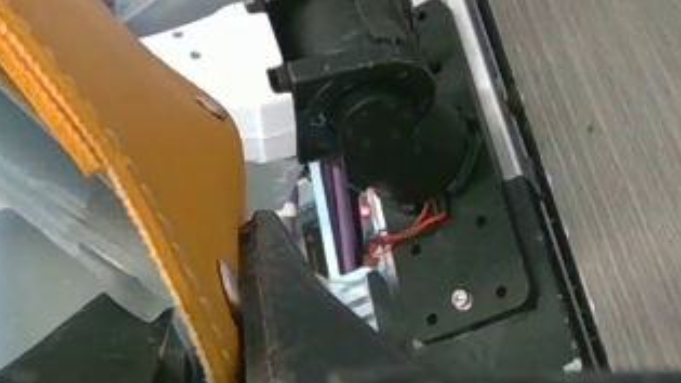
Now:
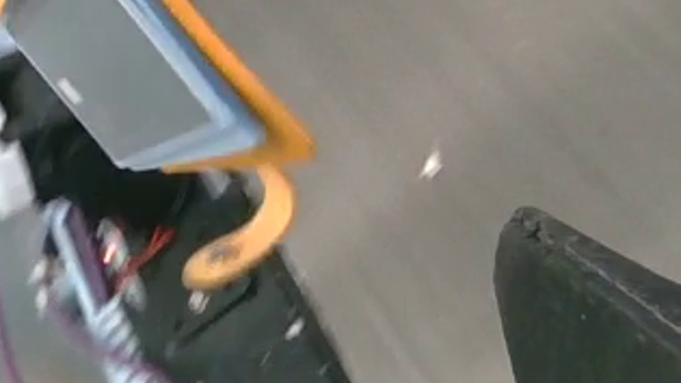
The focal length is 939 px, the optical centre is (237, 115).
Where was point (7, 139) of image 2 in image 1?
[284, 79]
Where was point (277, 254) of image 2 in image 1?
[570, 269]
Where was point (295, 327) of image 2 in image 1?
[575, 364]
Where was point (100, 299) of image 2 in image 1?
[349, 258]
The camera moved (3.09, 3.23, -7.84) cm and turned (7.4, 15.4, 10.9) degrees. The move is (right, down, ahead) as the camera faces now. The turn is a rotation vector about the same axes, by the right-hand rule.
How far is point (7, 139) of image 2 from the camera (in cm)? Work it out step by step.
In image 1: (284, 79)
Lens distortion: small
With the camera's turn undone = (284, 79) rotated by (-7.4, -15.4, -10.9) degrees = (33, 217)
Disparity in y = 217 - 139 = 78 px
Pixels from centre = 217 - 115 = 102 px
Depth = (focal length * move down - pixels from centre * move ahead) / disparity = (939 * 3.23 - 102 * (-7.84)) / 78 = (3032.97 - (-799.68)) / 78 = 3832.65 / 78 = 49.1 cm
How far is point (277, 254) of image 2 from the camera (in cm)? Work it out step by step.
In image 1: (570, 269)
Lens distortion: small
With the camera's turn undone = (570, 269) rotated by (-7.4, -15.4, -10.9) degrees = (344, 343)
Disparity in y = 343 - 254 = 89 px
Pixels from centre = 343 - 115 = 228 px
Depth = (focal length * move down - pixels from centre * move ahead) / disparity = (939 * 3.23 - 228 * (-7.84)) / 89 = (3032.97 - (-1787.52)) / 89 = 4820.49 / 89 = 54.2 cm
